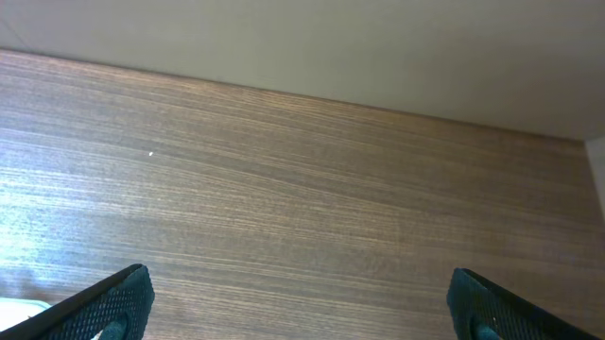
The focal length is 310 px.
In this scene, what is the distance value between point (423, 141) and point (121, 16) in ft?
1.25

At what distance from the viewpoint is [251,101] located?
390mm

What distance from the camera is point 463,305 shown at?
0.284 ft

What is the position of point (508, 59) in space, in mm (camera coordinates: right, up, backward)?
(214, 112, -311)

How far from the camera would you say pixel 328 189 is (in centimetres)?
37.1

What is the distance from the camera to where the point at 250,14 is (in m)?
0.28

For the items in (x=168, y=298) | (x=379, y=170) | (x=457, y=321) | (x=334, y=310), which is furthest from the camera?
(x=379, y=170)

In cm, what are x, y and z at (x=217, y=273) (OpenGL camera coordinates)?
(-8.5, -10.9, -32.0)

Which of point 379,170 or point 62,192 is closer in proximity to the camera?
point 62,192

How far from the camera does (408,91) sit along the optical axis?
0.38 metres

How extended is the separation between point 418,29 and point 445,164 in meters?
0.20

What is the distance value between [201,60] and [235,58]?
0.04m

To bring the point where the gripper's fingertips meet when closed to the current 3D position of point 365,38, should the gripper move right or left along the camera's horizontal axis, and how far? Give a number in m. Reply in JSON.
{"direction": "right", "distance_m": 0.064}

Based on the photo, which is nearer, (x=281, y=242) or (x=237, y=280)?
(x=237, y=280)

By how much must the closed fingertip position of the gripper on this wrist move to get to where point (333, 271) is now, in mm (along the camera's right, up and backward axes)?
(37, -80, -247)

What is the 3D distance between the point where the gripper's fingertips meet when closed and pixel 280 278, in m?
0.25

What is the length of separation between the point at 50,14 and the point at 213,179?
8.94 inches

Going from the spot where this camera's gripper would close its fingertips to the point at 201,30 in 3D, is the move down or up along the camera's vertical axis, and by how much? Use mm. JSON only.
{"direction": "up", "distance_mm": 174}

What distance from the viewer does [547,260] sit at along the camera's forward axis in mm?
394

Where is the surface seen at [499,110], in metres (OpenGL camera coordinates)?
(0.264, 0.078, -0.401)

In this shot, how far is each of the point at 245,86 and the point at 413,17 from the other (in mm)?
214

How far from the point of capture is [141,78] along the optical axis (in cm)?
37.2

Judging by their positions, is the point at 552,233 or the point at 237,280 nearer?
the point at 237,280

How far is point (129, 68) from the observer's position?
14.72 inches

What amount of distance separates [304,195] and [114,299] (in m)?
0.29

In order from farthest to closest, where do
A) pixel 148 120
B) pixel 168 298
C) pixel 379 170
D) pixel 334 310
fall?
1. pixel 379 170
2. pixel 148 120
3. pixel 334 310
4. pixel 168 298

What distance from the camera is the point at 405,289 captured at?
349mm
